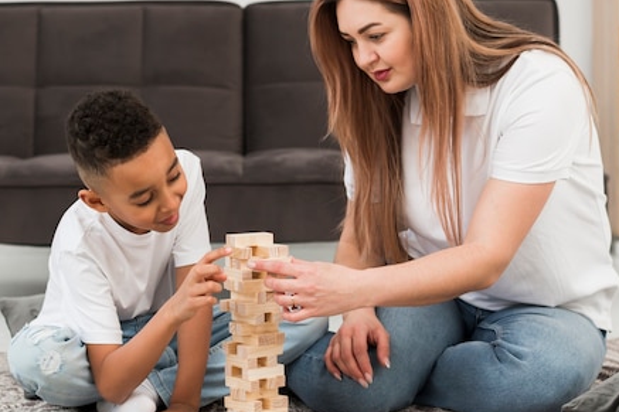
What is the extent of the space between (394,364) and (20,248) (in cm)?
321

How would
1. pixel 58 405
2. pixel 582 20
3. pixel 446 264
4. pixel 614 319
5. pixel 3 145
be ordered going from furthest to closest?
pixel 582 20, pixel 3 145, pixel 614 319, pixel 58 405, pixel 446 264

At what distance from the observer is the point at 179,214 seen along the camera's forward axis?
1.73 metres

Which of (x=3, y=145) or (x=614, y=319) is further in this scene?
(x=3, y=145)

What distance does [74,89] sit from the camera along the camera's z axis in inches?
146

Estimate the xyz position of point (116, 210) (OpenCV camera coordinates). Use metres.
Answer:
(-0.29, 0.01, 1.62)

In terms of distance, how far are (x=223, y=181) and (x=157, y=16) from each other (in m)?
0.90

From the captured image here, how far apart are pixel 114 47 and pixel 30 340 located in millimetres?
2131

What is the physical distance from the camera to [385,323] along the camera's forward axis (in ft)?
6.02

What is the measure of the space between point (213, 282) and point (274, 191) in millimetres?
1583

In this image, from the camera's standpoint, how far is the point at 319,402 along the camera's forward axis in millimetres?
1823

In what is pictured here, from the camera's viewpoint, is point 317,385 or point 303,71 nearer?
point 317,385

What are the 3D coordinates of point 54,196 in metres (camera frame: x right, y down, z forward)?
(-0.73, -0.03, 3.11)

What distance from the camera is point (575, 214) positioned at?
5.86 feet

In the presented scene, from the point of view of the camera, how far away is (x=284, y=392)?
6.43 ft

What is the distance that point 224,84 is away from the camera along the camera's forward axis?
147 inches

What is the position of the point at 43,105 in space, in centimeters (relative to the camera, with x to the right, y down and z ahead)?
(-91, -34, 370)

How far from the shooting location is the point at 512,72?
1687 millimetres

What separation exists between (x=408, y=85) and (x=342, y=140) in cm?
18

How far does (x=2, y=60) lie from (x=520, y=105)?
255 cm

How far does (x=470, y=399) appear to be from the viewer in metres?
1.78

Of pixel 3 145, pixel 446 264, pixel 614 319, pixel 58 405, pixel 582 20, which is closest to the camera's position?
pixel 446 264

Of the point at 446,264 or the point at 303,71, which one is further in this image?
the point at 303,71
